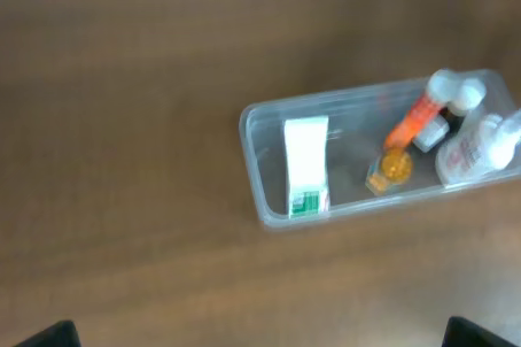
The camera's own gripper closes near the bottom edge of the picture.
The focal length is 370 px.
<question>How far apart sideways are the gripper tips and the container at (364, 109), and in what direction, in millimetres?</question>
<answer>right by 122</answer>
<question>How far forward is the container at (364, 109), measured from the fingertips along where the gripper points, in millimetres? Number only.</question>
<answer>395</answer>
